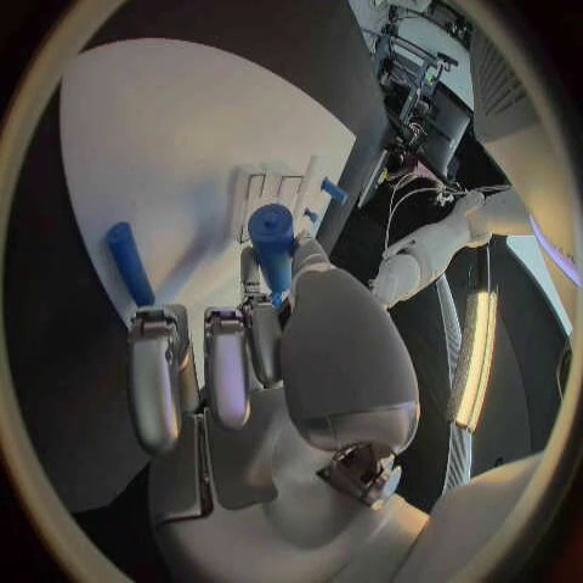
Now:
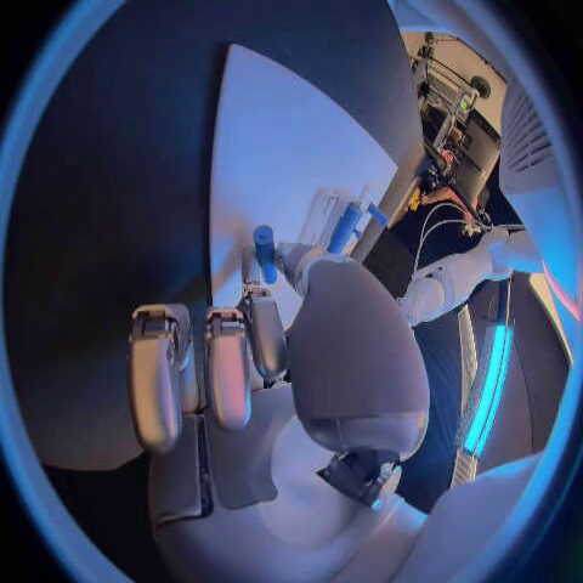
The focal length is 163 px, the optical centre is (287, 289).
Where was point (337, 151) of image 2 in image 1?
[255, 116]
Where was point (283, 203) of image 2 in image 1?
[184, 199]
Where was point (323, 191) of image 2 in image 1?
[246, 171]
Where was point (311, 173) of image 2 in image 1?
[218, 150]
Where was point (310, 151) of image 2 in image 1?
[207, 122]
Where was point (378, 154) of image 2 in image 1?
[325, 120]
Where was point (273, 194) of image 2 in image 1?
[164, 192]
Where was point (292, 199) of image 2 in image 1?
[196, 191]
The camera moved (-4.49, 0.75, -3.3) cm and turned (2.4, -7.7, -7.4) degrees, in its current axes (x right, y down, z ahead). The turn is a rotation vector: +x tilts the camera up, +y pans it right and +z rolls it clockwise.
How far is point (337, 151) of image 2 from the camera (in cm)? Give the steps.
In image 1: (255, 116)
Lens distortion: too large to triangulate
Depth ≈ 13.0 cm
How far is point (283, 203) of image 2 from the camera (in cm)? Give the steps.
In image 1: (184, 199)
Lens distortion: too large to triangulate
Depth ≈ 13.0 cm
